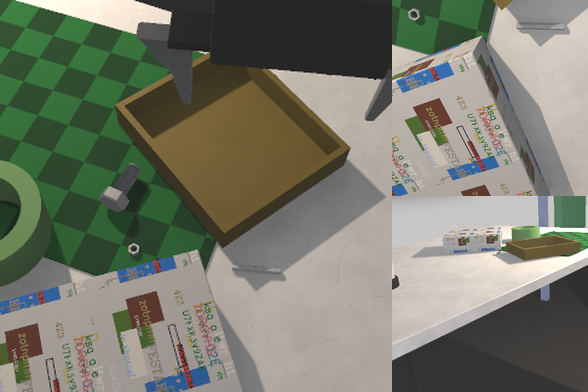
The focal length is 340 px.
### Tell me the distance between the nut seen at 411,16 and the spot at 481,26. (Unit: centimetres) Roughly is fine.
7

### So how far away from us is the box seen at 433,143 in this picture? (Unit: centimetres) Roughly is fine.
32

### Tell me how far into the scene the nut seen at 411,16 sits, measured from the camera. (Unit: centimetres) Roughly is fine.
33

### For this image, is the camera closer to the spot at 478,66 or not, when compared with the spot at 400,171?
Yep

